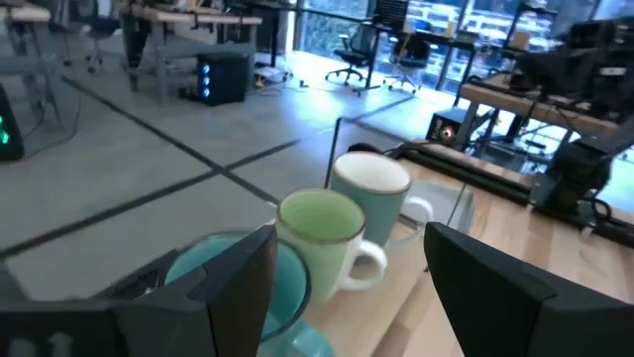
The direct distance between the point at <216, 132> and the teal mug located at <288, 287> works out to 109.5 inches.
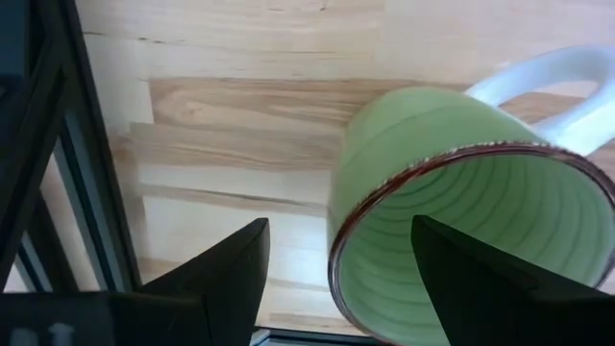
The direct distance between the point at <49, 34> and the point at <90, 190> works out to 3.6 inches.
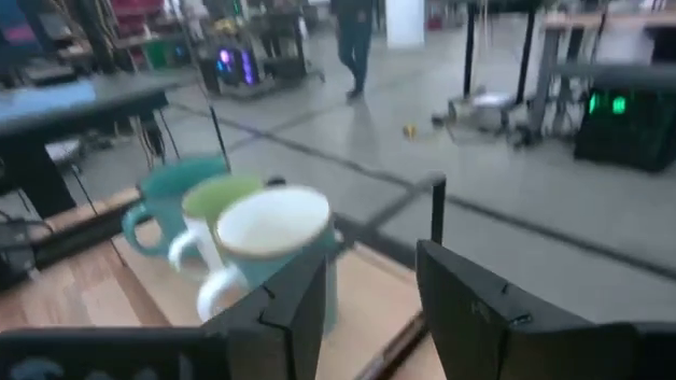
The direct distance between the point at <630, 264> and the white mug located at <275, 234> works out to 73.0 inches.
